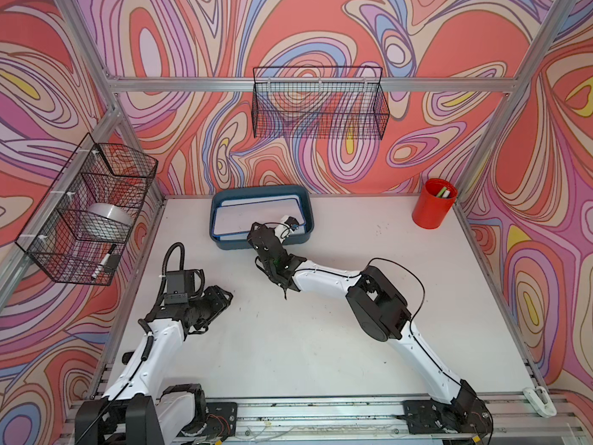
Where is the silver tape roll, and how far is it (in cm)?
(116, 220), 71.0 cm
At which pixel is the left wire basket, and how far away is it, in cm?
(82, 223), 71.6 cm
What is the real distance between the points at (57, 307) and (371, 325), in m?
0.72
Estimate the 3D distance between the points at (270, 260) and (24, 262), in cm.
49.5
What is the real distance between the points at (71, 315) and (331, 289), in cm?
65.9
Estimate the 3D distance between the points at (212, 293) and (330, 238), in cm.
48.4
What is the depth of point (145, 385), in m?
0.45
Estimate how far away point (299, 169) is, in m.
1.18
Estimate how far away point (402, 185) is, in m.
1.24
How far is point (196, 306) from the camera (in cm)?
71.7
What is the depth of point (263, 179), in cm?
120.9
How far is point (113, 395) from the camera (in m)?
0.43
